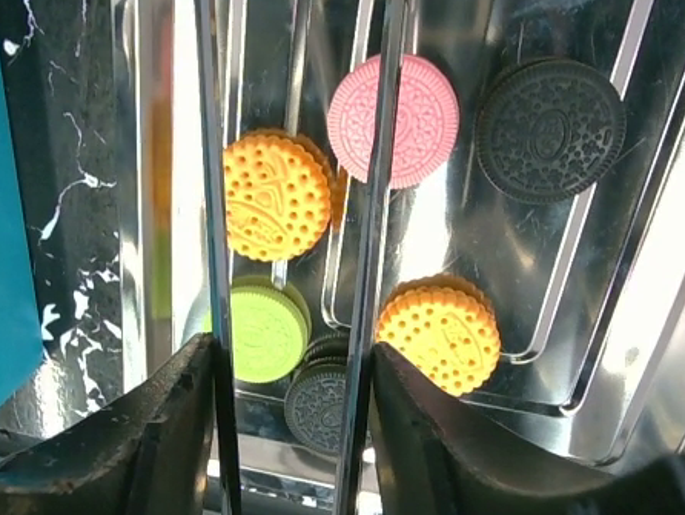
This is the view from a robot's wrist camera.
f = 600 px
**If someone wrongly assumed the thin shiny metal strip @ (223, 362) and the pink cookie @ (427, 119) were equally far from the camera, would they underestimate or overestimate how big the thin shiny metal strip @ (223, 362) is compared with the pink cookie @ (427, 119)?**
Overestimate.

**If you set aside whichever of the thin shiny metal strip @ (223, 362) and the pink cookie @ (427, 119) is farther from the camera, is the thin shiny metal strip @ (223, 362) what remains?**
Yes.

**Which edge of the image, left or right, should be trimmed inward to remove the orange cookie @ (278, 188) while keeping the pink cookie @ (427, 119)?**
Left.

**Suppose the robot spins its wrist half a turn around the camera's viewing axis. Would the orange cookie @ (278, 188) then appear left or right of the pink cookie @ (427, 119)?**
Right.

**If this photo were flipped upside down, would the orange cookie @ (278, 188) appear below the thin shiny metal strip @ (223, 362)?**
Yes.

